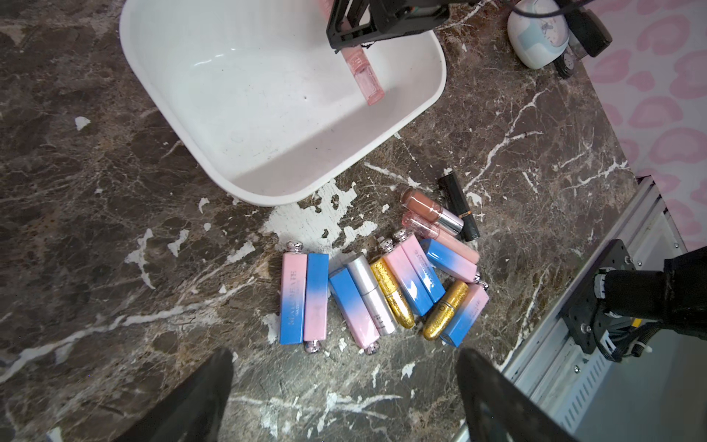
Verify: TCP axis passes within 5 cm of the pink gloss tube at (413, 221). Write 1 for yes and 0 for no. 0
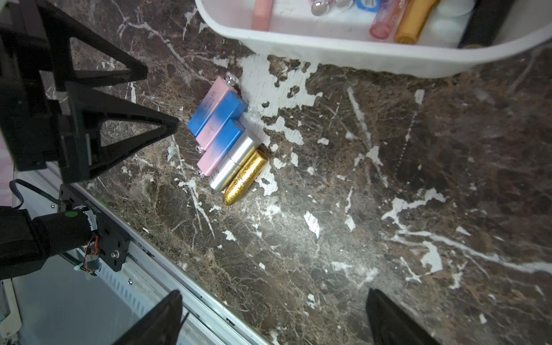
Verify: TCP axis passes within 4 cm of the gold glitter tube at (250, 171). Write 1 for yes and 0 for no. 1
